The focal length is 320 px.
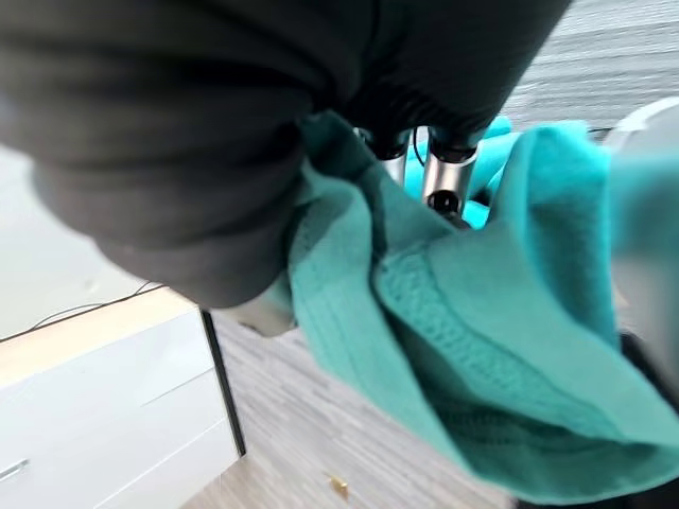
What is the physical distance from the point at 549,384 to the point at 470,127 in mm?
68

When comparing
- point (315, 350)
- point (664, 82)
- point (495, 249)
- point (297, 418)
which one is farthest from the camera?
point (297, 418)

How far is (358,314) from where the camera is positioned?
0.074 m

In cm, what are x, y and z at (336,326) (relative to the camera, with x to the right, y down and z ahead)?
(0.1, 1.4, 7.7)

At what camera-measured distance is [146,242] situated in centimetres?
6.4

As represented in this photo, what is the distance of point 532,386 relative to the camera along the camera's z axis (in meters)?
0.069

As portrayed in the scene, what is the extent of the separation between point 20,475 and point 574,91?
1.717 meters

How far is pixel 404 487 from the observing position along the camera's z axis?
1022 mm

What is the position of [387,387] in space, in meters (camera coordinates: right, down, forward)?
(0.014, 0.029, 0.076)

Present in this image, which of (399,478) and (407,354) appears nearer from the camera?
(407,354)

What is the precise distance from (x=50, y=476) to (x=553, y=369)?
1.477 m

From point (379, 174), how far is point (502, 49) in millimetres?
33

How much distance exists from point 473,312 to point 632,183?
125mm

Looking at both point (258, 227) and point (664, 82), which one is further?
point (664, 82)

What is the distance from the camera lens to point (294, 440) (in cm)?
131.6

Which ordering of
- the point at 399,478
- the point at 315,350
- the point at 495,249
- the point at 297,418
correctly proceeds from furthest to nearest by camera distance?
the point at 297,418
the point at 399,478
the point at 315,350
the point at 495,249

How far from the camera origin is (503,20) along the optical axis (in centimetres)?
5.7

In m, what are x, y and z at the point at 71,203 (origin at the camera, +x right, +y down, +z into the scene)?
(-0.048, -0.012, 0.059)

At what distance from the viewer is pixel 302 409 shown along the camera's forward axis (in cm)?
124.5

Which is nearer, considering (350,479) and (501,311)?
(501,311)

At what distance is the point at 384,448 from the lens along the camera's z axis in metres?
1.040

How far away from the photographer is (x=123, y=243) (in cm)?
6.6

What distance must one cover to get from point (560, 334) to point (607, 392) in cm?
1.6
